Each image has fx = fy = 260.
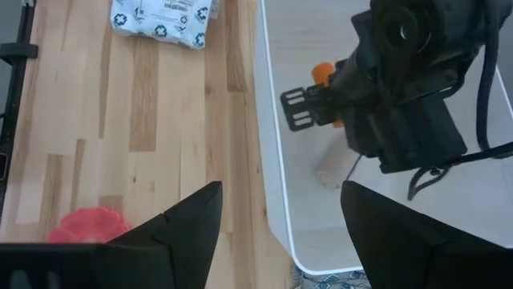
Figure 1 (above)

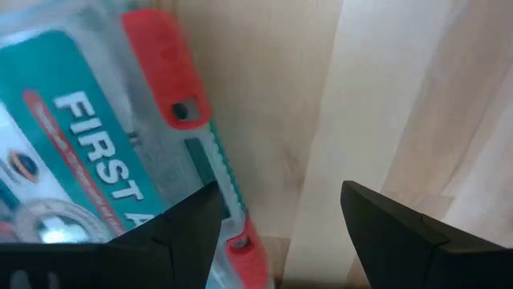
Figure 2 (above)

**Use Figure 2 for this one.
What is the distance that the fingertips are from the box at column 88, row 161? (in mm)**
About 72 mm.

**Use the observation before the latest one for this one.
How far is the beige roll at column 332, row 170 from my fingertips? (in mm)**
About 370 mm from the beige roll at column 332, row 170.

